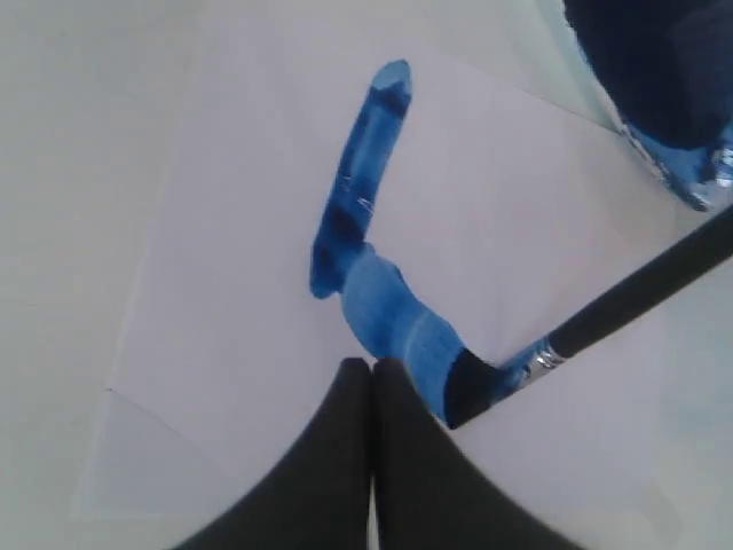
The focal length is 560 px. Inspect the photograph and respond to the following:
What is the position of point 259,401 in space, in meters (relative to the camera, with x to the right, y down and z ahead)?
(-0.039, 0.056, 0.210)

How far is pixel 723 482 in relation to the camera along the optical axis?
1.157ft

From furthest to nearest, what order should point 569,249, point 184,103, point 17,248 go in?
1. point 569,249
2. point 184,103
3. point 17,248

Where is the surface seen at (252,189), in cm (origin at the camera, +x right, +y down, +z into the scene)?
(-4.4, -2.4, 22.1)

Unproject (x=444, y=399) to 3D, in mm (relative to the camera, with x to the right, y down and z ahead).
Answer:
(36, 67, 251)

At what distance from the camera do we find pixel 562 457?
284mm

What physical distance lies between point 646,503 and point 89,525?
281 millimetres

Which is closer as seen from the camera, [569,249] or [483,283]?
[483,283]

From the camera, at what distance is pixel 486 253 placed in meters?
0.277

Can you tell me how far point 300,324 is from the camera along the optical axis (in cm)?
22.3

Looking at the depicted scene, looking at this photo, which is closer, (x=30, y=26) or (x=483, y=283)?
(x=30, y=26)

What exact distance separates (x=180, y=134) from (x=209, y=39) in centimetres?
4.2

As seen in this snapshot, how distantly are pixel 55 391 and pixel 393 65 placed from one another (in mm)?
191

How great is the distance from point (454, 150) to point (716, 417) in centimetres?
24.7

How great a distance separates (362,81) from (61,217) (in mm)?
136

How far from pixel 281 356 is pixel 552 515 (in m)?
0.162

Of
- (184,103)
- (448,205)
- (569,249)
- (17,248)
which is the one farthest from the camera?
(569,249)

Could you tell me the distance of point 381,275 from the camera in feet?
0.804

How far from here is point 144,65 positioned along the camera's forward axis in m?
0.208

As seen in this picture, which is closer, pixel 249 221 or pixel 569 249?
pixel 249 221

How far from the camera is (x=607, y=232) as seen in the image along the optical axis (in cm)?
32.6

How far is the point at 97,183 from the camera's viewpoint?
0.194 metres

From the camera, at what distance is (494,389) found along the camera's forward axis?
266 mm
